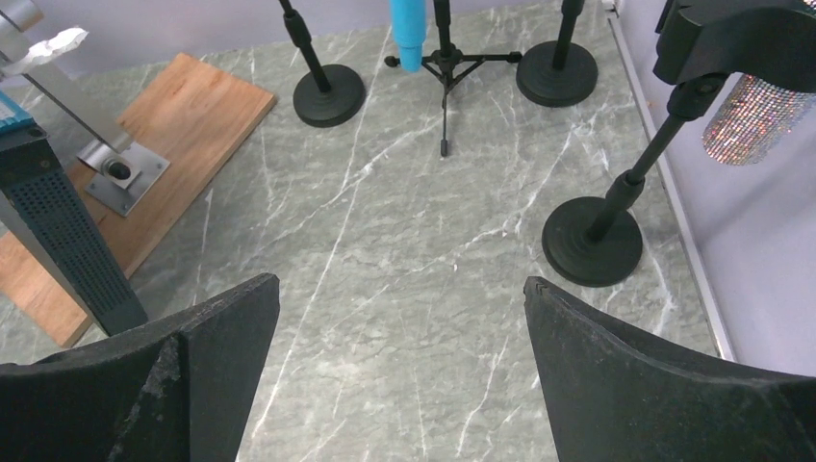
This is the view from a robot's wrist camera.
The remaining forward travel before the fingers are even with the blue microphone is 30.2 centimeters.
